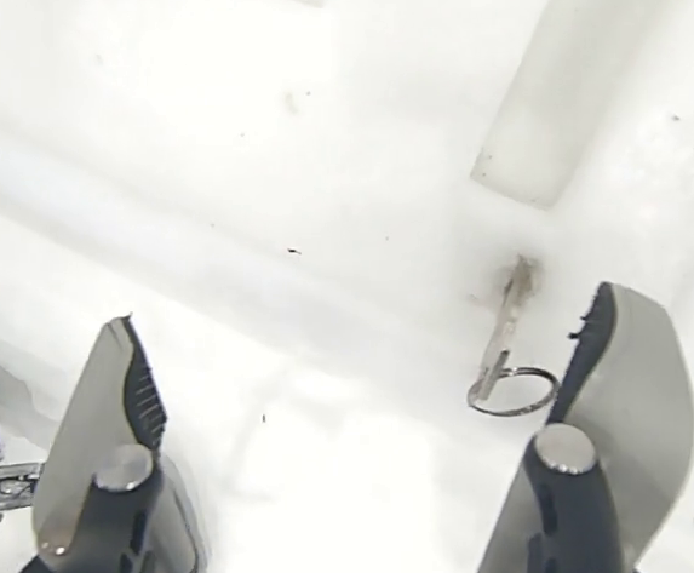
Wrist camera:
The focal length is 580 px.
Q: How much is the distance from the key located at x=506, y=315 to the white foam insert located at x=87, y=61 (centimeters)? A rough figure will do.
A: approx 13 centimeters
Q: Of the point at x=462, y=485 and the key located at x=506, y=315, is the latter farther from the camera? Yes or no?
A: No
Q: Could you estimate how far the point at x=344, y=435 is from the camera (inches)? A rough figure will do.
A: 8 inches from the camera.
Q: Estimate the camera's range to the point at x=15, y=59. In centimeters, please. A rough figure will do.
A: It's roughly 16 centimeters from the lens.
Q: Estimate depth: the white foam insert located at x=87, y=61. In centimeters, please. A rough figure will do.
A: Close to 15 centimeters.
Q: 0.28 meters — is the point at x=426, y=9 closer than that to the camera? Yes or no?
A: Yes
